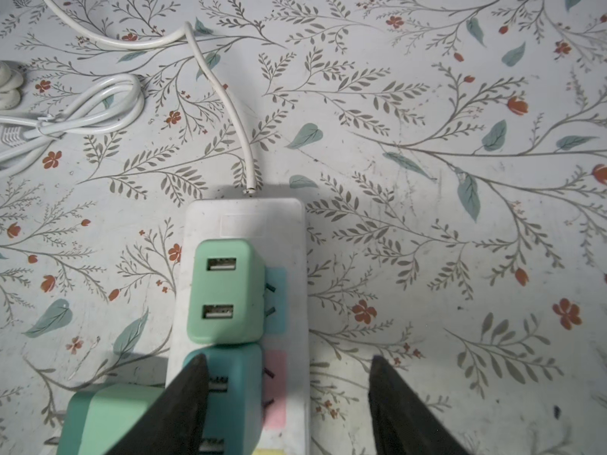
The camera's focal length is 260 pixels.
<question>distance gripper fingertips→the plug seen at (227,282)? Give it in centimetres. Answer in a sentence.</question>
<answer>The plug seen at (227,282) lies roughly 3.9 centimetres from the fingertips.</answer>
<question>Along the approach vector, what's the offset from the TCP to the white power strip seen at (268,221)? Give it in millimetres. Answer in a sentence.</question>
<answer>The axial distance from the jaws to the white power strip seen at (268,221) is 82 millimetres.</answer>
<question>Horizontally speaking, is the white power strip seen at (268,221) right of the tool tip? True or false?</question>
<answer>False</answer>
